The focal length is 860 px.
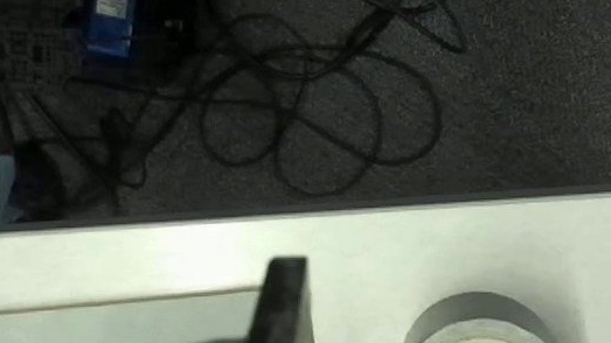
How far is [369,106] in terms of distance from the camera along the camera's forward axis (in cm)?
134.3

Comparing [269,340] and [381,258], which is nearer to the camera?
[269,340]

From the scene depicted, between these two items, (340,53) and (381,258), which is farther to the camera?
(340,53)

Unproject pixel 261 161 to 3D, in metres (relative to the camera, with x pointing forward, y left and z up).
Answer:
(1.391, 0.070, 0.016)

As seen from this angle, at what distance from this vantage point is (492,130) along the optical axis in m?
1.316

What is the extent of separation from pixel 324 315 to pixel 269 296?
0.444 metres

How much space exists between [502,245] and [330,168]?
2.734 ft

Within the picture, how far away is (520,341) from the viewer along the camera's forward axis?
505 millimetres

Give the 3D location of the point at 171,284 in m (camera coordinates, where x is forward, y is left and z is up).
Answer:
(0.585, 0.090, -0.076)

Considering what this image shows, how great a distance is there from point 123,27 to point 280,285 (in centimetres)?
108.8

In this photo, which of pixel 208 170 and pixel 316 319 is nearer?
pixel 316 319

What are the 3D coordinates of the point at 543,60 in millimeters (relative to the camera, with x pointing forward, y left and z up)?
(1278, -362, 170)

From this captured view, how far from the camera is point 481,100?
4.295ft

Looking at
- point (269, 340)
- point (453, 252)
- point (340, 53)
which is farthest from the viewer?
point (340, 53)

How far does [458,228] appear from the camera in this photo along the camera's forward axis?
0.551 m

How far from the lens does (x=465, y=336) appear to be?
50.9cm

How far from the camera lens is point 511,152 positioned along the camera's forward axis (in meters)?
1.320

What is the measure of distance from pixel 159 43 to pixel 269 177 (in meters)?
0.282

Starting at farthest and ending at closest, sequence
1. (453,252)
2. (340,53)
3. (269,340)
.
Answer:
(340,53)
(453,252)
(269,340)

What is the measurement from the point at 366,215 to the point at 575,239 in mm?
136

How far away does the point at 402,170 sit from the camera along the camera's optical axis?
4.451 feet

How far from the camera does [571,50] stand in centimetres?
126.8

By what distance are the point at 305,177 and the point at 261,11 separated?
0.894 ft
